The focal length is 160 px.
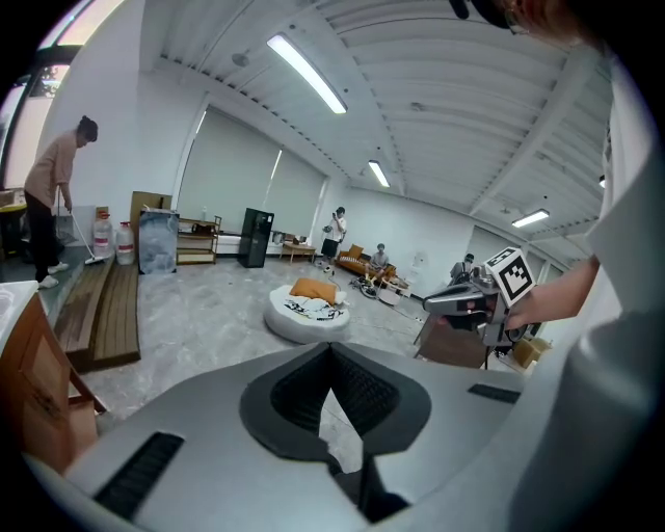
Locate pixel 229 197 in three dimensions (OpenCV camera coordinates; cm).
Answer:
(-182.6, -127.6, 247.1)

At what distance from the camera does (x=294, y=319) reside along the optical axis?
1.352 meters

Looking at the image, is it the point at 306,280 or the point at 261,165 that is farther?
the point at 261,165

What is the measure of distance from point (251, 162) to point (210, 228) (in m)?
1.478

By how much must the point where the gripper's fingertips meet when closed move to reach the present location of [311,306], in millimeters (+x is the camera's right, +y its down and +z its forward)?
(-187, 362, 1508)

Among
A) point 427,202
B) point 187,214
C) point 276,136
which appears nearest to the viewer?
point 187,214

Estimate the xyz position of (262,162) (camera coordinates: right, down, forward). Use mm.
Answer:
(-1328, -2114, 2684)

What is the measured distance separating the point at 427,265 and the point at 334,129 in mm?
3917

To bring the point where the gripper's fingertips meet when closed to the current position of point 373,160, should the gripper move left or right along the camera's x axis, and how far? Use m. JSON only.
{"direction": "right", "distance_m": 0.836}

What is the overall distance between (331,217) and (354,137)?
2655 millimetres

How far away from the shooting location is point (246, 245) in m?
2.569

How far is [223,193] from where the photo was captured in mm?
2359

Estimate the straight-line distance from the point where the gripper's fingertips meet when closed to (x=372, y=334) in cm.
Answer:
204.4

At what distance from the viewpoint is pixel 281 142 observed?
265.2 centimetres

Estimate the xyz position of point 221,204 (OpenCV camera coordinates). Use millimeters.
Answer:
(-1924, -1139, 2407)

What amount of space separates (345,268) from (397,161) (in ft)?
10.562

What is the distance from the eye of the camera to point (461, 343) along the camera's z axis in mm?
1227

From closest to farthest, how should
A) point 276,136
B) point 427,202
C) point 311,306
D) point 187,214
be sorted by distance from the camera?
point 311,306 < point 187,214 < point 276,136 < point 427,202

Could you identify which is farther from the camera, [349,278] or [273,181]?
[349,278]

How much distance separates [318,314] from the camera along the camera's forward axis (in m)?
1.510

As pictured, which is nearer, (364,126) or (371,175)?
(364,126)

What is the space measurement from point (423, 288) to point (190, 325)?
4.773 meters

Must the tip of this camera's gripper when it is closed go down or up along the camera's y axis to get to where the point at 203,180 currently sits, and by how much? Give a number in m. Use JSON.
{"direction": "up", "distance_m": 1.480}

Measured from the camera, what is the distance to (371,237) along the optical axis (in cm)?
468.0

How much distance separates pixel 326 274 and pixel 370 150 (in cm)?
291.2

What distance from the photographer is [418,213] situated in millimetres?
3913

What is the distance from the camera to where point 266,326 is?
1.445 meters
